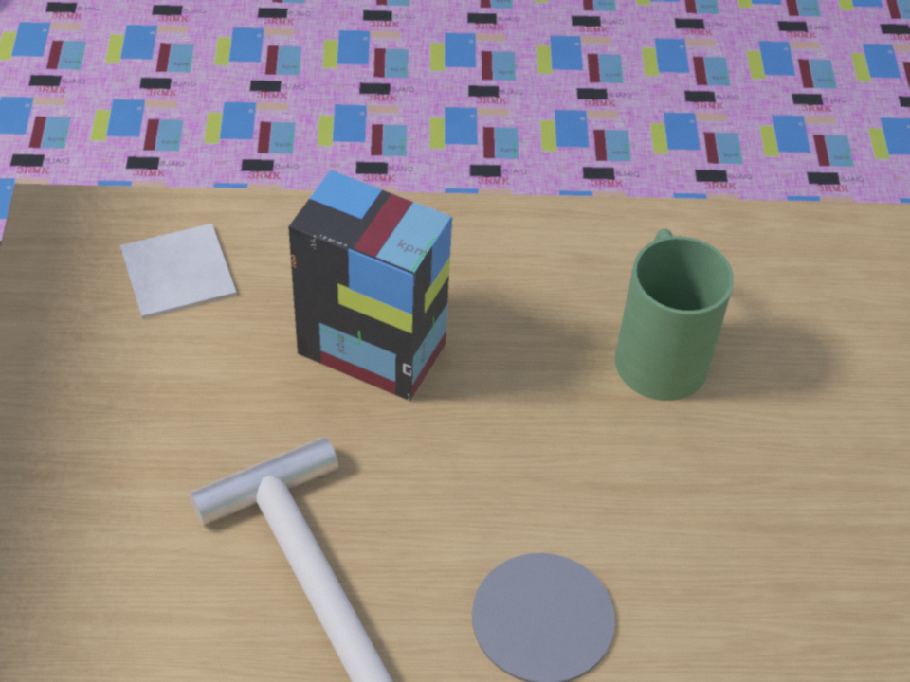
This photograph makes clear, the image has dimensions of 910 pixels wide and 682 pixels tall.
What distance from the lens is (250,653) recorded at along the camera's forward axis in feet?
3.595

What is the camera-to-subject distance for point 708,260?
1202mm

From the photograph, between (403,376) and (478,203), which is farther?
(478,203)

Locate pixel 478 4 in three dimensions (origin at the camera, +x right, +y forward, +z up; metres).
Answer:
(0.040, 2.672, 0.580)

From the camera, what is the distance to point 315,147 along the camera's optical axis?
96.55 inches

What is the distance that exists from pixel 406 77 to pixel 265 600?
5.134 feet

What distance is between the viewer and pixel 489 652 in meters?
1.099

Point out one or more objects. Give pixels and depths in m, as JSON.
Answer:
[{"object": "tile", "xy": [177, 271], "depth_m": 1.296}, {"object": "mug", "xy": [668, 336], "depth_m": 1.176}]

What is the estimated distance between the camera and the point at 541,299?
51.16 inches

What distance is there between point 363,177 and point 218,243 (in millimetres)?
1116

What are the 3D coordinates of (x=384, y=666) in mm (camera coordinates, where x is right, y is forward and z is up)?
(-49, 1073, -225)

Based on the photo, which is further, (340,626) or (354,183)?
(354,183)

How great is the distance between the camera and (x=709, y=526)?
3.848 ft

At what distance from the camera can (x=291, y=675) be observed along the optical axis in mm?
1087

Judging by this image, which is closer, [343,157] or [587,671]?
[587,671]

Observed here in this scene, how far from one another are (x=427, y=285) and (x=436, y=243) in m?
0.037

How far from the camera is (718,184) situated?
7.995 feet

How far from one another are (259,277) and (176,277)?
6.8 cm
